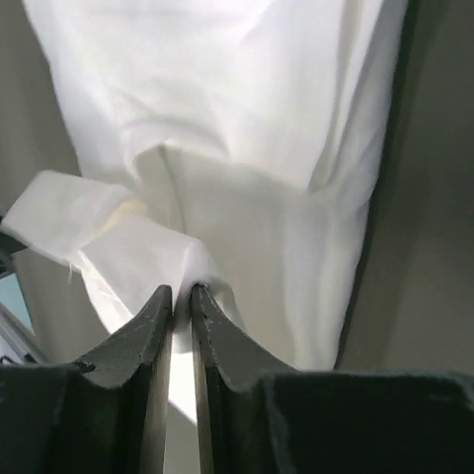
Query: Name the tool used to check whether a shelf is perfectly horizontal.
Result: A spirit level.
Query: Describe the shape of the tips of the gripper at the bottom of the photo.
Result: The gripper's tips are narrow and tapered, coming close together at the top.
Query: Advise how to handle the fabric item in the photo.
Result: Pinch it gently by an edge and move it slowly so that it doesn't bunch up or snag.
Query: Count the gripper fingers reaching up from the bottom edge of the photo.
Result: There are two gripper fingers reaching up from the bottom edge.
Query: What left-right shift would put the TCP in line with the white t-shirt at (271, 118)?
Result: 0.038 meters right
